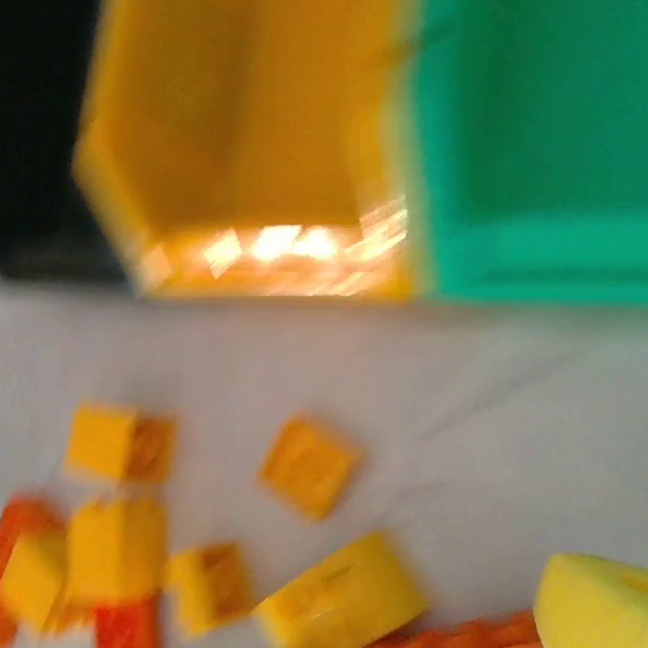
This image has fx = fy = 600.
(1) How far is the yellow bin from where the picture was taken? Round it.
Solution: ~28 cm
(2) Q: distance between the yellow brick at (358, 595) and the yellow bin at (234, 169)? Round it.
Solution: ~19 cm
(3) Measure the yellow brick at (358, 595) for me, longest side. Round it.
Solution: ~6 cm
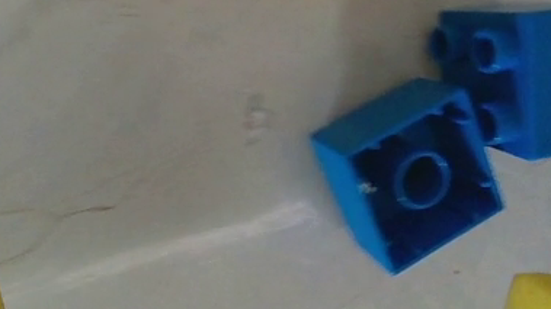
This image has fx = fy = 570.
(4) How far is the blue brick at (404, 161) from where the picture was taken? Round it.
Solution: ~12 cm
